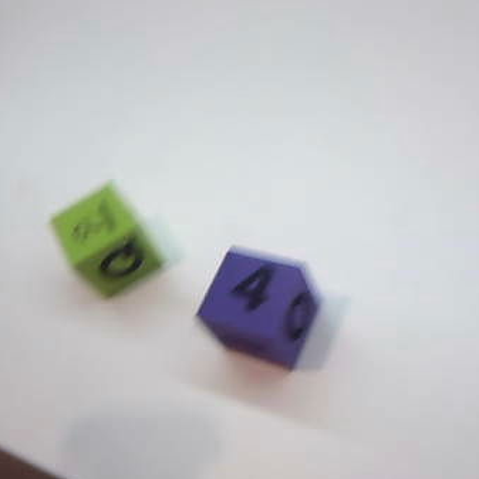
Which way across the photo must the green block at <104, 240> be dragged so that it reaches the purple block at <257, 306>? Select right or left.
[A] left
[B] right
B
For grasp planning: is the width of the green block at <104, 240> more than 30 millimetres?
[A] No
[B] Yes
B
